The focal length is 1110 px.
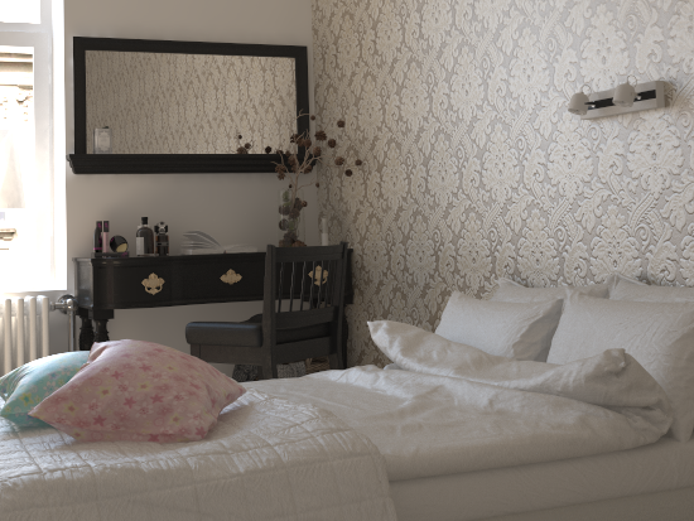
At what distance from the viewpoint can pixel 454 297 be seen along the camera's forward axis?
347cm

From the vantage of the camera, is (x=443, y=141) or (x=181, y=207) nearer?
(x=443, y=141)

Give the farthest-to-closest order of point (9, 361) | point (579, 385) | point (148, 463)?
point (9, 361) → point (579, 385) → point (148, 463)

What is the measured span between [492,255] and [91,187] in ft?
5.81

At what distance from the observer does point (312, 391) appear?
298 cm

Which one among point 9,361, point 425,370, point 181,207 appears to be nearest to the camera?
point 425,370

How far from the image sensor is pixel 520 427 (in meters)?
2.33

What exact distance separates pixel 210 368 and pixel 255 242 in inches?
98.5

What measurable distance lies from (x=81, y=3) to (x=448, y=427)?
2.90 m

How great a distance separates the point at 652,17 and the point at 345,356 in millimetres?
2204

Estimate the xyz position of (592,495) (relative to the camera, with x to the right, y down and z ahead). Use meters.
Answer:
(0.49, 0.47, 2.32)

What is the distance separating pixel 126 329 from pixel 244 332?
960mm

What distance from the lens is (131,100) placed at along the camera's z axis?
4.63 m

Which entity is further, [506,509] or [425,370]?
[425,370]

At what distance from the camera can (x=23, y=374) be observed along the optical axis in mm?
2499

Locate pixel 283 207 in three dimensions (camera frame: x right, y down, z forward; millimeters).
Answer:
(-268, -223, 4663)

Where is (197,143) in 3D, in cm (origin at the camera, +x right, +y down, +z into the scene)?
(-64, -50, 475)

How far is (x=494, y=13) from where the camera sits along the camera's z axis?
3641 mm

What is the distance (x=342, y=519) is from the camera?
1.98 m

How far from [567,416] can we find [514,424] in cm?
12

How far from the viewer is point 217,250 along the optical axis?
4516 mm

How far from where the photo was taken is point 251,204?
4871mm

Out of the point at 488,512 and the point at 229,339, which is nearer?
the point at 488,512
